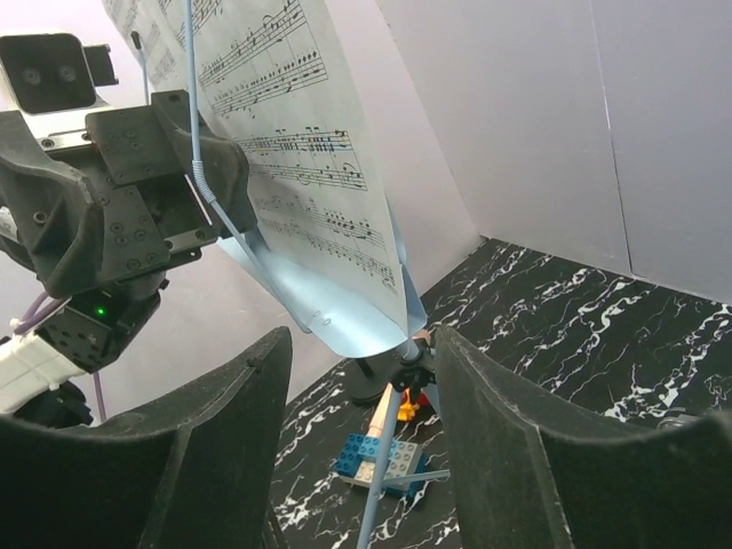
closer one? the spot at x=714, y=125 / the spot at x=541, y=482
spot at x=541, y=482
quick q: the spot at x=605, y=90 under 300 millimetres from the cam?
no
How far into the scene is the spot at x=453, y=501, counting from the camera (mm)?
599
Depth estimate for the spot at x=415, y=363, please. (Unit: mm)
450
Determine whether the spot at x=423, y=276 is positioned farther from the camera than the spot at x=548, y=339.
yes
